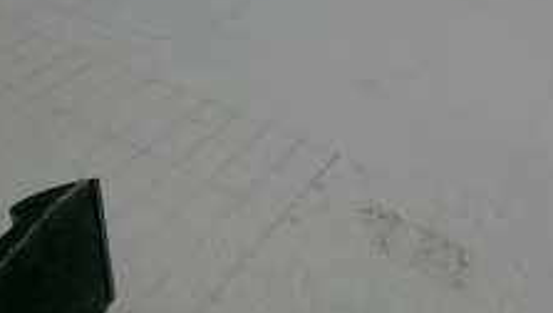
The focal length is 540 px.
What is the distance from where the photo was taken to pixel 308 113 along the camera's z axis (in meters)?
0.281

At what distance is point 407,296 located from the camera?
0.194 m

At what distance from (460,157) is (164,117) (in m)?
0.147

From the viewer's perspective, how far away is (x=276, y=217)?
8.86 inches

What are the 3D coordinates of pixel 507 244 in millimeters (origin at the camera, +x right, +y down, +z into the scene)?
(93, 36, 212)

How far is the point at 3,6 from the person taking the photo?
376 mm

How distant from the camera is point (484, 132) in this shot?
0.268 m

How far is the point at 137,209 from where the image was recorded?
0.229m

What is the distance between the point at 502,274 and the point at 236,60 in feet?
0.625

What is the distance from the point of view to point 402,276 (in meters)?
0.201

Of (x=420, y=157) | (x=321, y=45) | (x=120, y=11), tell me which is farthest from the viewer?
(x=120, y=11)

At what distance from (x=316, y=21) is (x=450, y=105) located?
0.117 meters

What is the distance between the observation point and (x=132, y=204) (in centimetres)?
23.1

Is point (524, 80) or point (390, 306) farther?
point (524, 80)

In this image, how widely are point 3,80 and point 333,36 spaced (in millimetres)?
194

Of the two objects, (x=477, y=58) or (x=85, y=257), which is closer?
(x=85, y=257)

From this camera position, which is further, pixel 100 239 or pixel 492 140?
pixel 492 140

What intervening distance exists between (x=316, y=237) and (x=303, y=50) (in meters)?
0.149

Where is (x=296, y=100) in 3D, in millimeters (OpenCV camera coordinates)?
(11, -30, 289)

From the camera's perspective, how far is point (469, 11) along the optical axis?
37.2 cm

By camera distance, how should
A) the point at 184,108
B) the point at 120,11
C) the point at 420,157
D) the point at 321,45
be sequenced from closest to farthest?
the point at 420,157
the point at 184,108
the point at 321,45
the point at 120,11

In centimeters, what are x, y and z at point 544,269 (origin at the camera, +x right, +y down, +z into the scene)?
(10.4, 4.4, 20.3)

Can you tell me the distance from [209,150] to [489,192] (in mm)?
130
